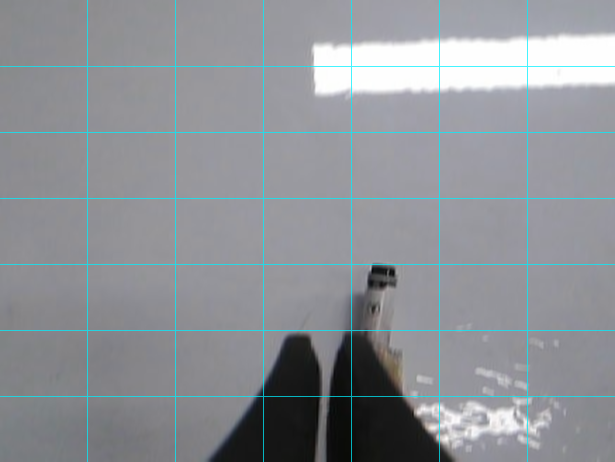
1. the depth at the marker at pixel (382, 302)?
35.1 cm
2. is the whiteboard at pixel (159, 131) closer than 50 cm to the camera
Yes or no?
yes
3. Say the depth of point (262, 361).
37.0 cm
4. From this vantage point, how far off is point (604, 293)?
38.6 cm
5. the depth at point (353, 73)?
40.1 cm
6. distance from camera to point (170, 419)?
36.2 cm
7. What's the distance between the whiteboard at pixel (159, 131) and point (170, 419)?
15.3 cm
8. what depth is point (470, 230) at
38.9 cm
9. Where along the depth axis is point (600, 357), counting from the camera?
38.0 cm
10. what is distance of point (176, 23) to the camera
40.1 cm
